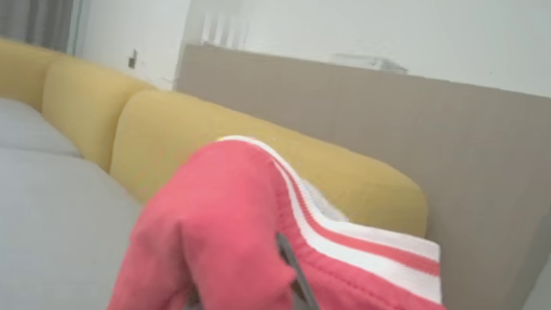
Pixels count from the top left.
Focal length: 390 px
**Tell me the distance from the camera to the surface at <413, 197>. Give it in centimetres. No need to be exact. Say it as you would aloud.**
eighty-one centimetres

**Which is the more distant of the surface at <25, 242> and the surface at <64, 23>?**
the surface at <64, 23>

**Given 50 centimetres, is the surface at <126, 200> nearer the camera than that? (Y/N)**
N

